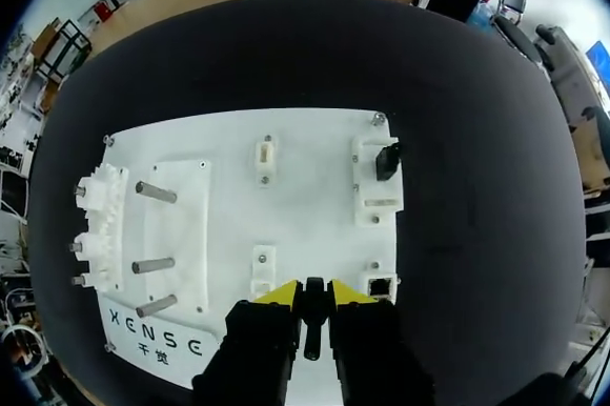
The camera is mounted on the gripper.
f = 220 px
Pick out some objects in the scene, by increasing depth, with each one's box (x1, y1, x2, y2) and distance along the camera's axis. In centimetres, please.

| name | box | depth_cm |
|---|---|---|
| metal rod | [131, 258, 175, 275] | 9.4 |
| metal rod | [136, 181, 177, 203] | 10.3 |
| metal rod | [136, 295, 178, 319] | 10.8 |
| black plug | [375, 142, 401, 182] | 11.5 |
| white plastic socket block | [360, 270, 398, 304] | 13.3 |
| white plastic socket block | [351, 136, 404, 227] | 13.8 |
| white plastic bracket | [250, 245, 276, 300] | 14.2 |
| white plastic socket block | [256, 136, 277, 187] | 14.8 |

